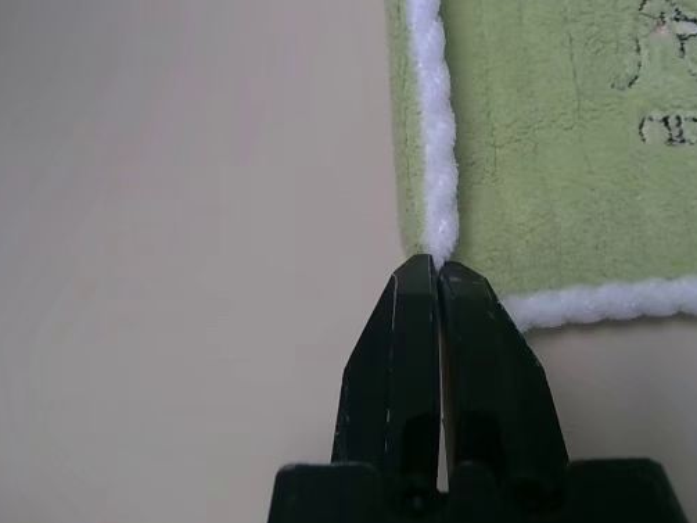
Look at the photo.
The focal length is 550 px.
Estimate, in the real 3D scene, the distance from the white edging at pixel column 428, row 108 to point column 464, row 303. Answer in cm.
5.1
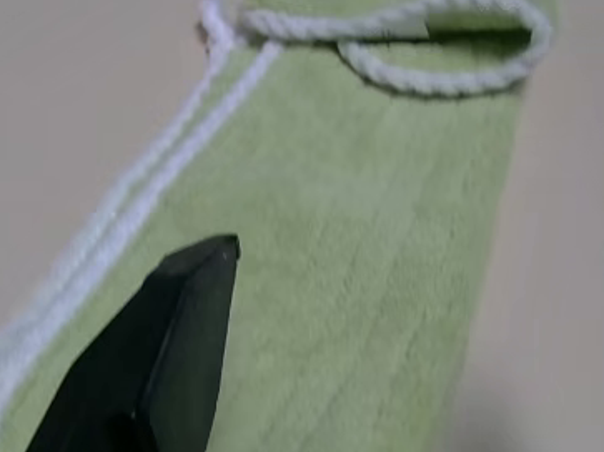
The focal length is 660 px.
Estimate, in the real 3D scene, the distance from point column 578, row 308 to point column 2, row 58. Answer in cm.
23.0
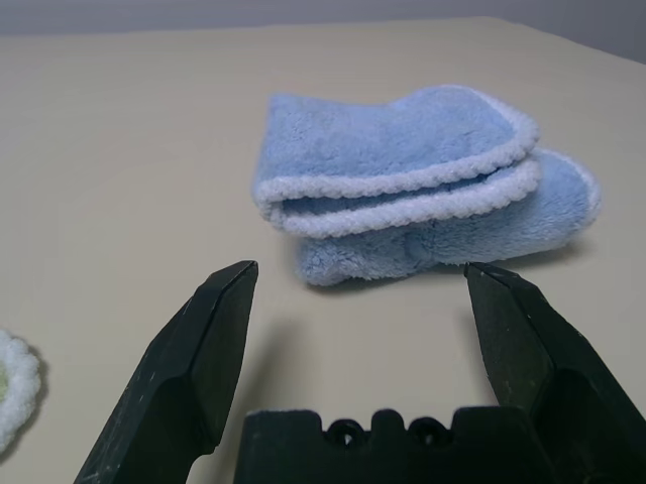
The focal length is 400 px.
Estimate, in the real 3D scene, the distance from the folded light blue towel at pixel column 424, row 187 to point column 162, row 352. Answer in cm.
10.0
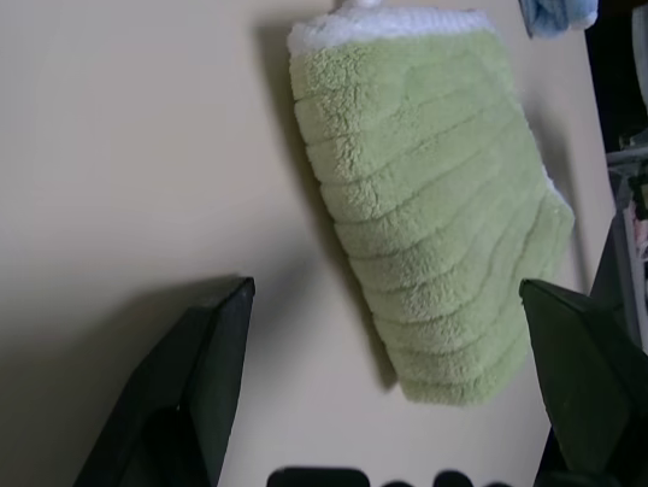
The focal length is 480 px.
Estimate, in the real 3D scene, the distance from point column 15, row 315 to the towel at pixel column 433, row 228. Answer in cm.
11.5
